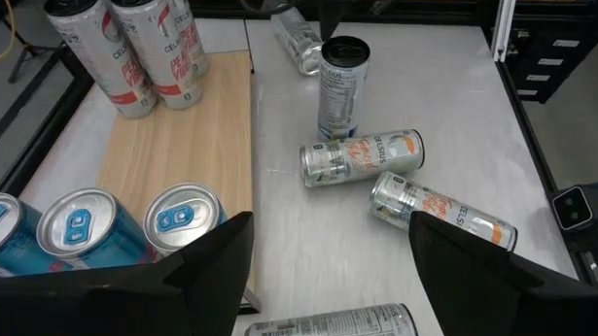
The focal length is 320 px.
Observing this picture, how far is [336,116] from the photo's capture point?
1.287 ft

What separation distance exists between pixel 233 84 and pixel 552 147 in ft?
5.150

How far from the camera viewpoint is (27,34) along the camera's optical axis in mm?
2042

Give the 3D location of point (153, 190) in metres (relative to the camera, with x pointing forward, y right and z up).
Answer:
(0.379, -0.176, -0.028)

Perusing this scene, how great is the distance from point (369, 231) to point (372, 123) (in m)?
0.179

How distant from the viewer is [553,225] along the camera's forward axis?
15.34 inches

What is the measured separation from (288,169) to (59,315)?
41.1cm

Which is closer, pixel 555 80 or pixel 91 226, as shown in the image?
pixel 91 226

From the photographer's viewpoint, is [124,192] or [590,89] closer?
[124,192]

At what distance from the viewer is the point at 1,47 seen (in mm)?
1983

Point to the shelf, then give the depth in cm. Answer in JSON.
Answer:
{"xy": [172, 137], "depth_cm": 42.7}

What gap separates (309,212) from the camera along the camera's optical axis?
409 mm

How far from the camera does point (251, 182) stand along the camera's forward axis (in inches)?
15.05

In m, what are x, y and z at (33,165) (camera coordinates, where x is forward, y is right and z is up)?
(0.450, -0.383, 0.004)

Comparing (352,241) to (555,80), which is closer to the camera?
(352,241)

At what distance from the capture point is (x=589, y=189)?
0.358m

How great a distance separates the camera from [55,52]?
75.93 inches

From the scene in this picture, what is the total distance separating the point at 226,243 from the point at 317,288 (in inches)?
11.93
